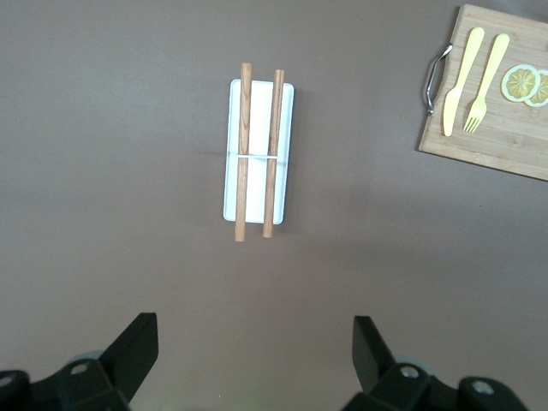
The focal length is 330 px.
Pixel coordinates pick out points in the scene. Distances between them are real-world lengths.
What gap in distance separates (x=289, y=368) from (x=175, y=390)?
0.233 metres

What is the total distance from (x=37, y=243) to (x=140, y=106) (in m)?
0.315

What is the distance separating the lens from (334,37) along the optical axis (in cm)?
54.3

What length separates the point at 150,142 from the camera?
0.568m

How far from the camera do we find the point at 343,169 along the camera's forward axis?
58.5 cm

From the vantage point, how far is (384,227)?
23.86 inches

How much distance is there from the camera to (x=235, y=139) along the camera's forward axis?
0.564 metres

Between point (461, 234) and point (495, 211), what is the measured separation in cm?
7.2

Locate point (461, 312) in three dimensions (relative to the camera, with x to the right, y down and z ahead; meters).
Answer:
(0.359, 0.202, 0.642)

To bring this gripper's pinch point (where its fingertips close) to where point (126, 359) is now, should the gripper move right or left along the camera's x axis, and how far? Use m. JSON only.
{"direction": "left", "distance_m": 0.044}

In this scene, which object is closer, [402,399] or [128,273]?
[402,399]

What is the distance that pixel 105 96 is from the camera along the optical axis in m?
0.552

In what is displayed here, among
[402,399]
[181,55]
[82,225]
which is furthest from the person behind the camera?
[82,225]

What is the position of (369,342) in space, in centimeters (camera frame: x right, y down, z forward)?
(3.5, 5.0, 12.5)

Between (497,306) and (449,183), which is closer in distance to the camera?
(449,183)

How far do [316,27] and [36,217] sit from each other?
586 mm

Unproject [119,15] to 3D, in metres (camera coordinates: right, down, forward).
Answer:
(-0.253, -0.311, 0.529)

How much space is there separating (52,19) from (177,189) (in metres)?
0.332

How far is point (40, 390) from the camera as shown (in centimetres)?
10.1

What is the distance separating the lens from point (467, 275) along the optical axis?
0.627 meters

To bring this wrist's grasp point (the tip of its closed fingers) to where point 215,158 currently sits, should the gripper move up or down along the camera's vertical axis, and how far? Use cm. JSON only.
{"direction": "up", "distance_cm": 15.0}

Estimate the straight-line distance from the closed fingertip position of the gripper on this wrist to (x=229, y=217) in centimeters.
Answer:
43.3

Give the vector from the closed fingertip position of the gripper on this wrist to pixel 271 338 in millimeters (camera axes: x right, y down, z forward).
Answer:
(-1, 189, 479)

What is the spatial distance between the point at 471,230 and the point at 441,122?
0.211m

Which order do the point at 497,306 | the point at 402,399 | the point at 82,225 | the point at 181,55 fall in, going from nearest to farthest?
the point at 402,399 < the point at 181,55 < the point at 82,225 < the point at 497,306

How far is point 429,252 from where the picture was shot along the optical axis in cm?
61.7
